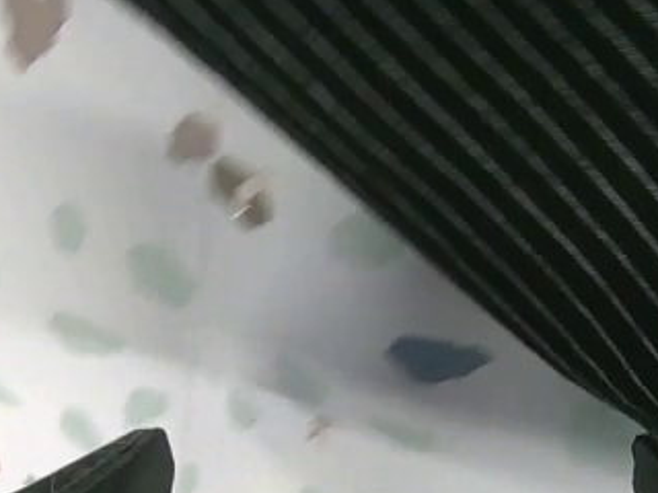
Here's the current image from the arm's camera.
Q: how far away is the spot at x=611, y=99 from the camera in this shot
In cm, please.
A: About 12.0 cm.
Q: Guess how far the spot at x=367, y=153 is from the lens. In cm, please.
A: About 13.7 cm.
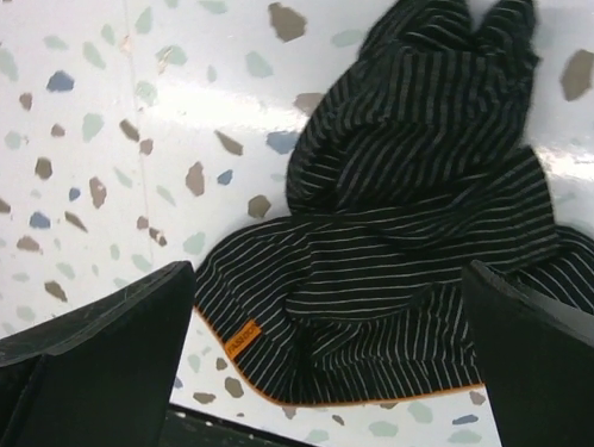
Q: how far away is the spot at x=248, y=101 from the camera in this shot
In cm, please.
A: About 23.7 cm.
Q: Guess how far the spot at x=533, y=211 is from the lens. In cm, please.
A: About 18.7 cm.
